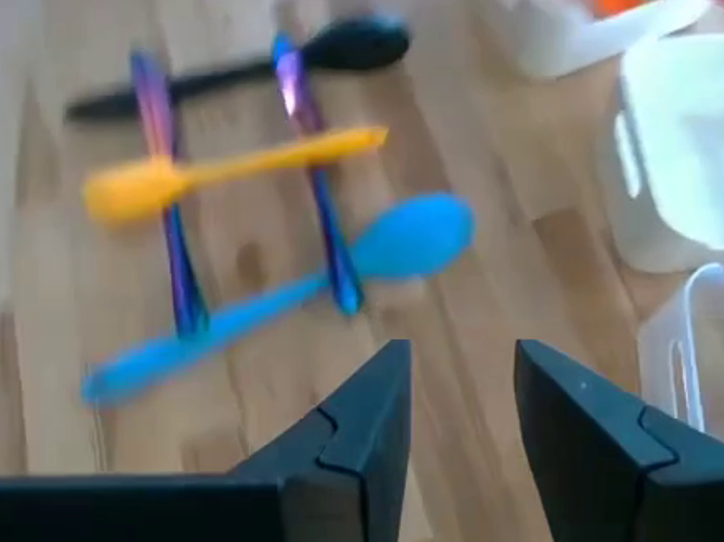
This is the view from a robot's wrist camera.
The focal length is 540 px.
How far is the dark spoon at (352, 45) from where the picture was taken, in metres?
0.417

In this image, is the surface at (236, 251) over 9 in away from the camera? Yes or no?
Yes

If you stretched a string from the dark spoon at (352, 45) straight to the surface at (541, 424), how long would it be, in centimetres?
38.9

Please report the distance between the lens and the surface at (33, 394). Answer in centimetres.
36.0

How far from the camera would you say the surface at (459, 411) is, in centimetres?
33.6

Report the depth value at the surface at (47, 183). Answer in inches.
16.1

